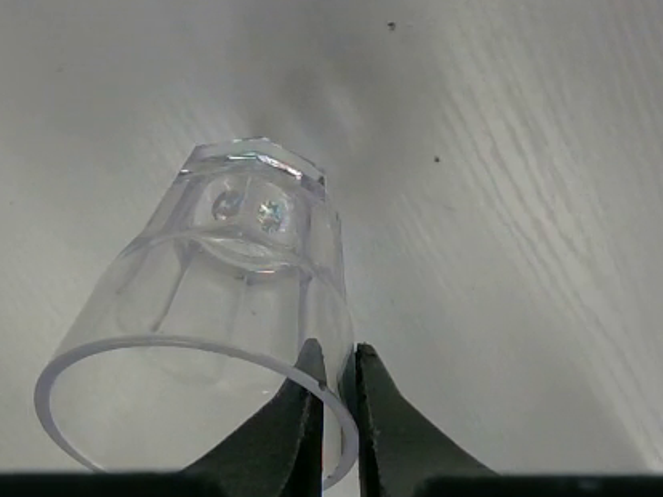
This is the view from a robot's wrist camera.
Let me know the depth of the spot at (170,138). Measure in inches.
Around 8.2 in

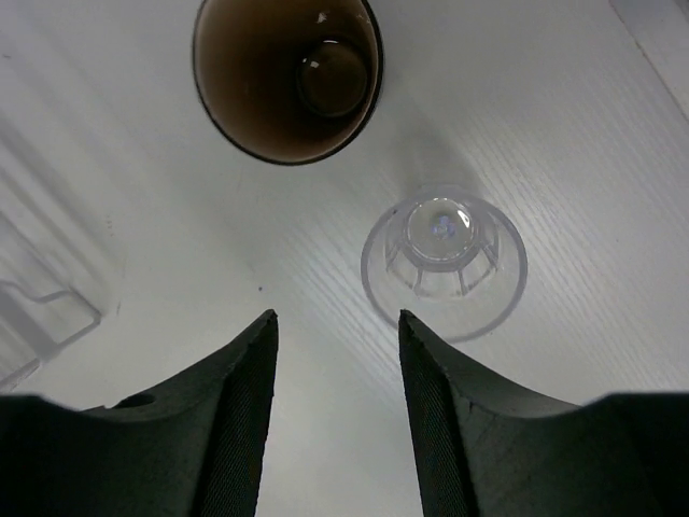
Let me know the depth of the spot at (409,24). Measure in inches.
Around 8.1 in

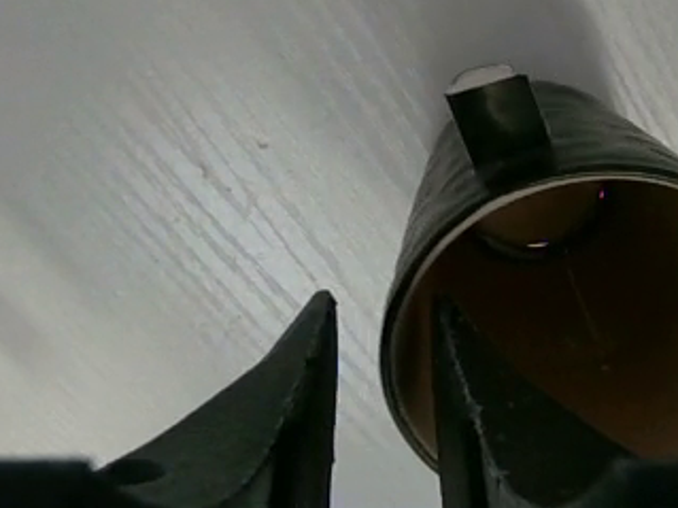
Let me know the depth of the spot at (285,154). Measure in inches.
Around 8.1 in

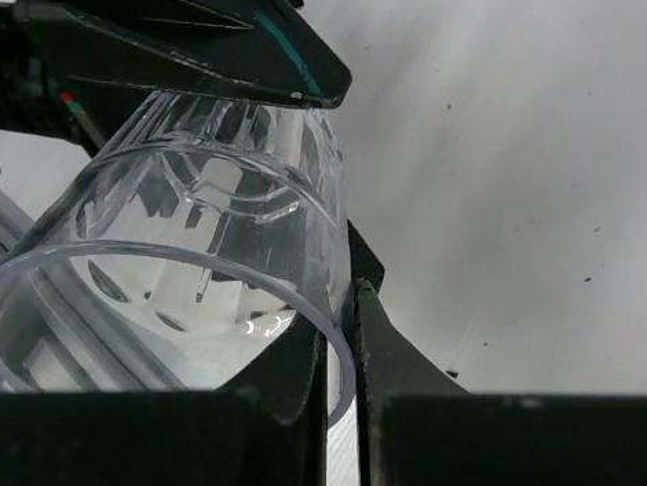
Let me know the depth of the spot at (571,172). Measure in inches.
Around 10.4 in

